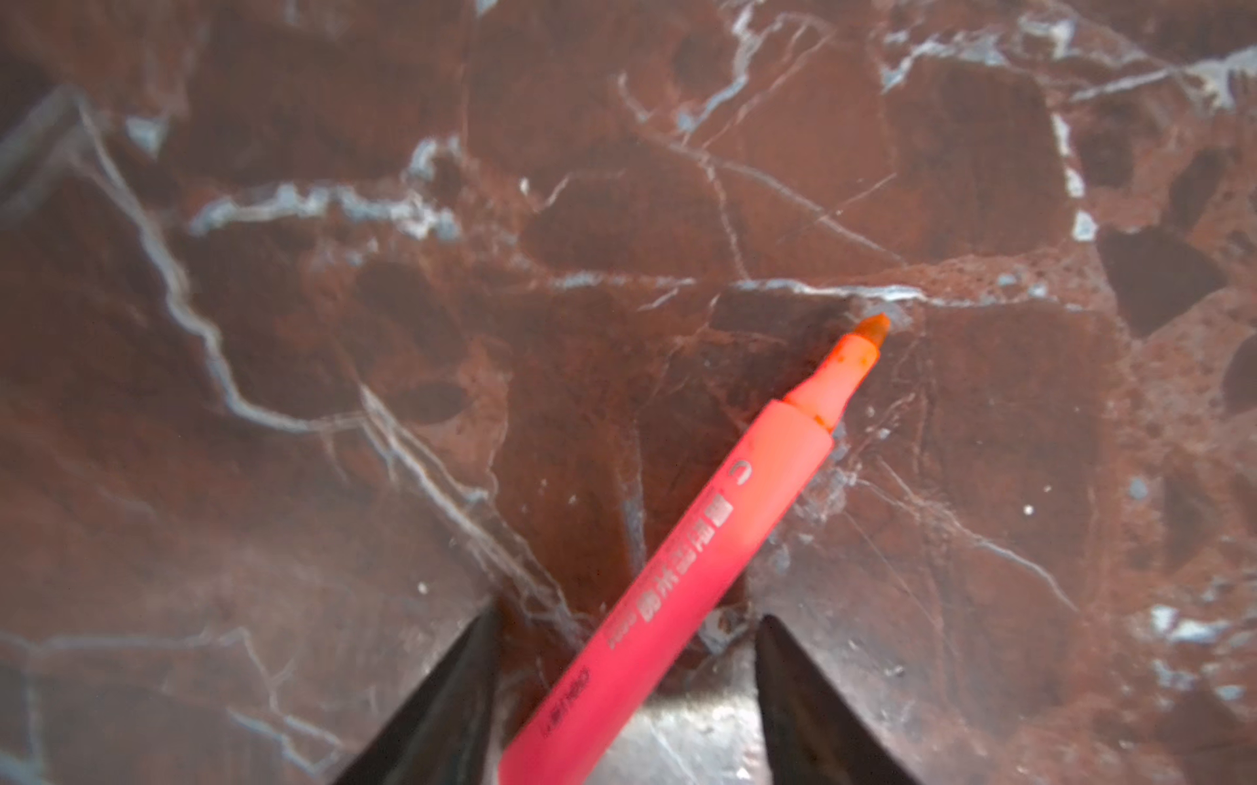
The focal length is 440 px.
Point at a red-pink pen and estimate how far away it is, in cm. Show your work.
Position in the image: (686, 543)
Edge pixels: (670, 534), (733, 581)
Size in pixels = √((733 - 670)² + (581 - 534)²) = 79 px
Actual size ≈ 1.5 cm
Depth = focal length · actual size / size in pixels = 440 · 1.5 / 79 = 8.4 cm
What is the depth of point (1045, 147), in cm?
10.0
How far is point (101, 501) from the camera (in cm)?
9.4
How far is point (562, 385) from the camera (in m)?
0.097
